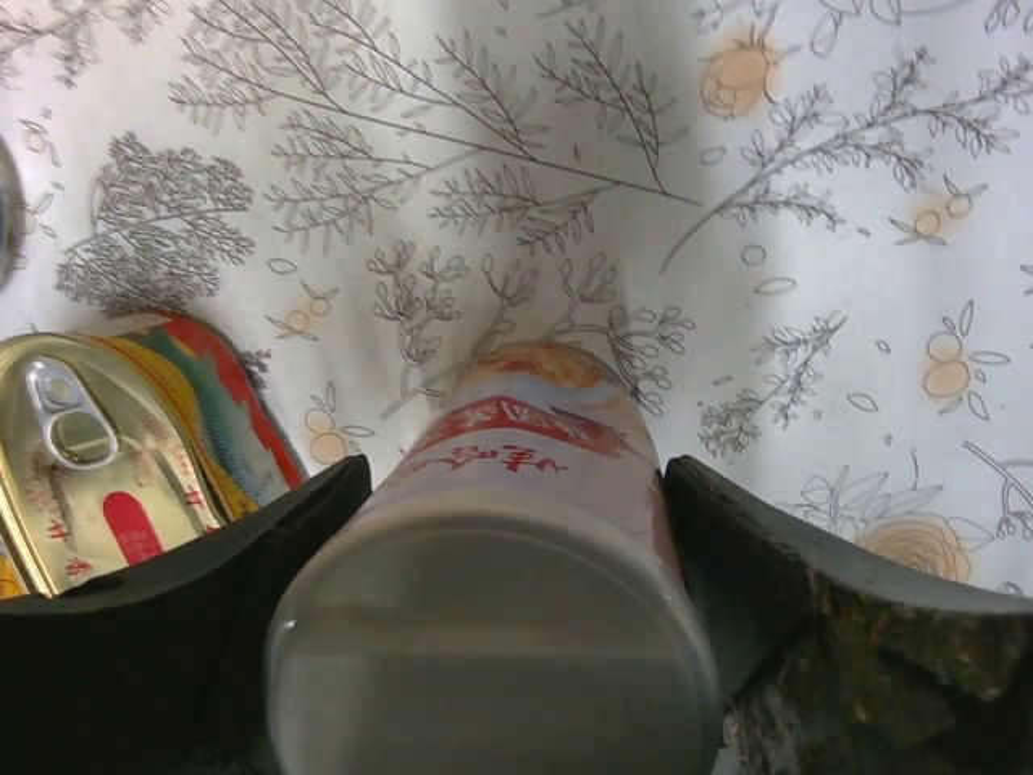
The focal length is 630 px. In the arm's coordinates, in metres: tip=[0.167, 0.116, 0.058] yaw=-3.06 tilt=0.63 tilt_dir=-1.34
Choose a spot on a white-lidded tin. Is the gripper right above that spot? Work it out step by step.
White-lidded tin: pixel (517, 614)
Going straight down, the gripper lands at: (519, 473)
Error right in the image: about 0.009 m
Error up in the image: about 0.009 m (measured in the arm's xy plane; from this camera angle, the point appears below the landing spot)
Image right, in the arm's axes = (cos(yaw), sin(yaw)) = (cos(-3.06), sin(-3.06)) = (-0.997, -0.082)
Image up, in the arm's axes = (-sin(yaw), cos(yaw)) = (0.082, -0.997)
Move = error right * image right + error up * image up = 0.009 * (-0.997, -0.082) + 0.009 * (0.082, -0.997) = (-0.008, -0.010) m
Goal = tip + move = (0.167, 0.116) + (-0.008, -0.010) = (0.159, 0.106) m
Length of the move = sqrt((-0.008)^2 + (-0.010)^2) = 0.013 m
Lined up (within 0.02 m)? 0.013 < 0.02, so yes
